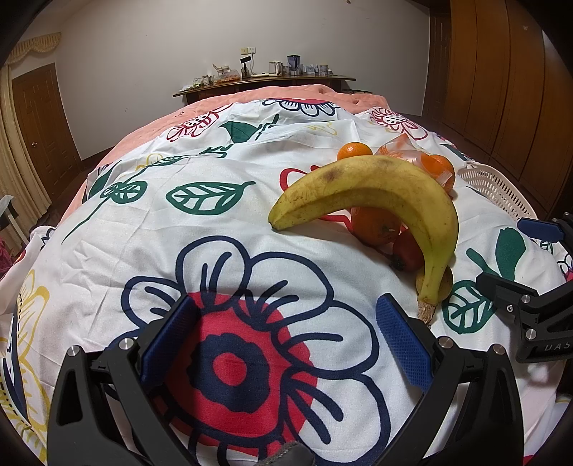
[request] Where in the image do you see a banana, and how far from the camera (in centimetres)?
[reply] (387, 193), 11 centimetres
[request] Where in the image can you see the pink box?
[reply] No pink box in view
